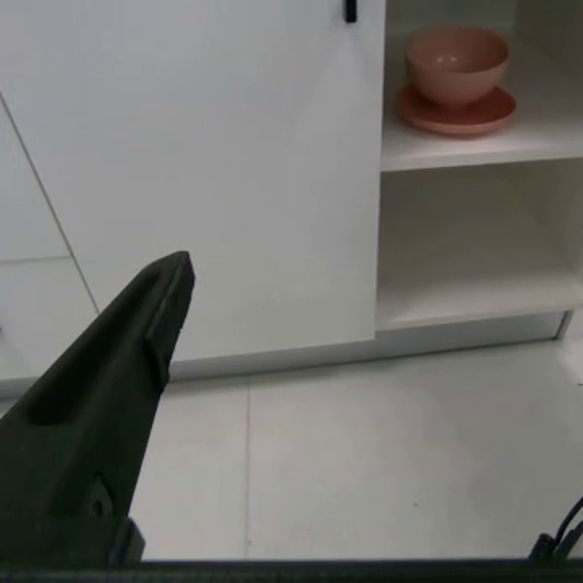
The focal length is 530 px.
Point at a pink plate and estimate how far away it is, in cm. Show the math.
Pixel: (485, 115)
Endpoints: (397, 111), (513, 113)
Apparent size = sqrt((513 - 397)^2 + (113 - 111)^2) = 116 px
Physical size ≈ 15.9 cm
Distance from the camera = focal length * physical size / apparent size = 530 * 15.9 / 116 = 72.6 cm
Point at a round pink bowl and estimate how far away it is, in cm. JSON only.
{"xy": [455, 55], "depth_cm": 77.7}
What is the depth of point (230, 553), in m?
0.70
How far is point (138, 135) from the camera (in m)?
0.57
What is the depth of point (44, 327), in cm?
72.1
